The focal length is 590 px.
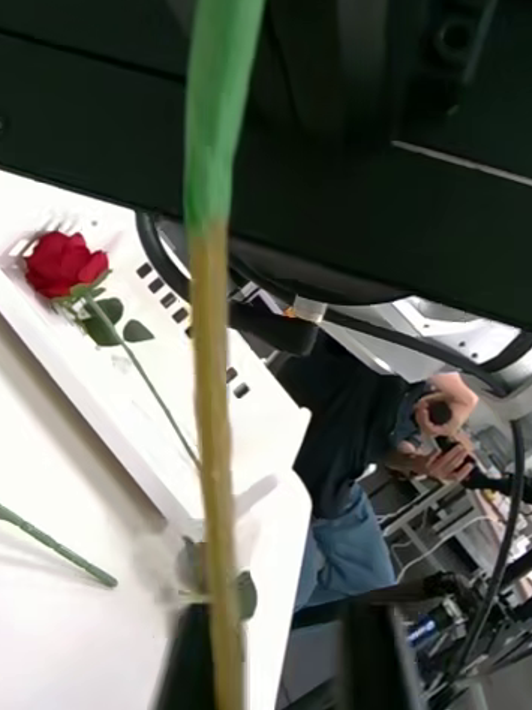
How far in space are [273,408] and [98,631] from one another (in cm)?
39.1

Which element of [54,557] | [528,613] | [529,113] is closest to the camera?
[529,113]

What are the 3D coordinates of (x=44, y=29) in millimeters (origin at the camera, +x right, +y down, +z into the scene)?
(-33, -49, 86)

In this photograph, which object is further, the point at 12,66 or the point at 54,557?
the point at 54,557

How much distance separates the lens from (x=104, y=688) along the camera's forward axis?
380 mm

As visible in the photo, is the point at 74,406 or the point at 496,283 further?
the point at 74,406

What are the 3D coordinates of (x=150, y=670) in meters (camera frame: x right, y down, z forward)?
(-0.080, 0.220, 0.423)

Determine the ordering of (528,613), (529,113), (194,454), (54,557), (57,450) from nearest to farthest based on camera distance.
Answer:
1. (529,113)
2. (54,557)
3. (57,450)
4. (194,454)
5. (528,613)

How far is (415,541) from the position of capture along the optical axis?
4026 millimetres

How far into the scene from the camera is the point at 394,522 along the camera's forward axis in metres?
3.957

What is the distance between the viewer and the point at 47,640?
370mm

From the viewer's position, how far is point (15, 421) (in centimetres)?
48.1

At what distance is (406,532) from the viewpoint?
13.279 ft

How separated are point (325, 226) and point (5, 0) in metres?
0.058

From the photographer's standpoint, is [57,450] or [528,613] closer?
[57,450]

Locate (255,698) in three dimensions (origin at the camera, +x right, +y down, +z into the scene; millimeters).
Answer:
(-8, 285, 498)

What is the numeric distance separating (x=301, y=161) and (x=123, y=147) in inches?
1.10

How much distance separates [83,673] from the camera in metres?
0.375

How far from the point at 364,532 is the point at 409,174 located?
1534mm

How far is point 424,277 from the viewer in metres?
0.086

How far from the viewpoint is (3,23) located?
3.43 inches

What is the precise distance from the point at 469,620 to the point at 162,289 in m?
0.797

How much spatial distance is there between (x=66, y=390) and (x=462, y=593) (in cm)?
88.6
